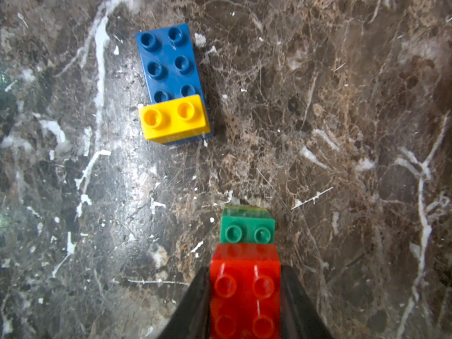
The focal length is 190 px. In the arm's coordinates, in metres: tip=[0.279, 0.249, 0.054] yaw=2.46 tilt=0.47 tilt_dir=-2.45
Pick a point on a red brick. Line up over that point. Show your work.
Red brick: at (245, 296)
Going straight down, the gripper lands at: (246, 276)
Gap right in the image ≈ -0.002 m
Gap up in the image ≈ -0.002 m
Image right, in the arm's axes = (cos(yaw), sin(yaw)) = (cos(2.46), sin(2.46)) = (-0.777, 0.630)
Image up, in the arm's axes = (-sin(yaw), cos(yaw)) = (-0.630, -0.777)
Move = gap right · image right + gap up · image up = -0.002 · (-0.777, 0.630) + (-0.002) · (-0.630, -0.777) = (0.003, 0.000) m
Goal = tip + move = (0.279, 0.249) + (0.003, 0.000) = (0.282, 0.249) m
Length of the move = √(0.003² + 0.000²) = 0.003 m
Already lined up (within 0.02 m)? 0.003 < 0.02, so yes
